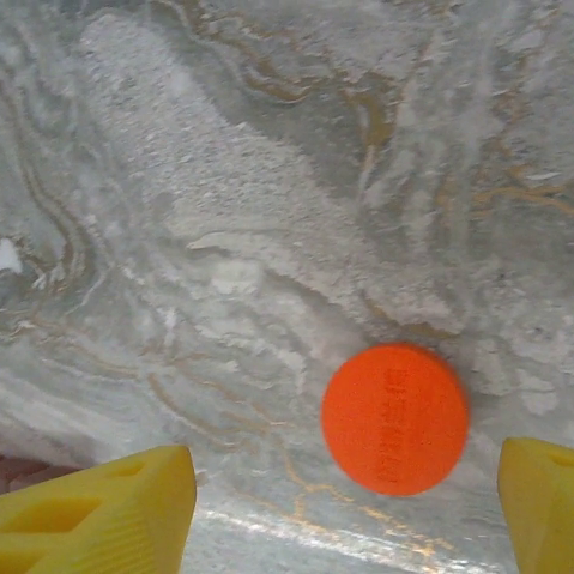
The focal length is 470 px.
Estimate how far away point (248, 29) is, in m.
0.201
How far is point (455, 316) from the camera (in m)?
0.171
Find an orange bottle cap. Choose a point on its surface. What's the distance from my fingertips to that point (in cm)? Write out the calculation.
Where the fingertips would meet: at (346, 464), depth ≈ 9.3 cm
Orange bottle cap: at (396, 405), depth ≈ 15.8 cm
Forward = object depth - fingertip depth = 15.8 - 9.3 = 6.5 cm
Right of the fingertips ≈ 1.8 cm
Down from the fingertips ≈ 0.5 cm
Total distance = √(forward² + right² + down²) = √(6.5² + 1.8² + 0.5²) = 6.8 cm
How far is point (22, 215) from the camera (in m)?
0.235
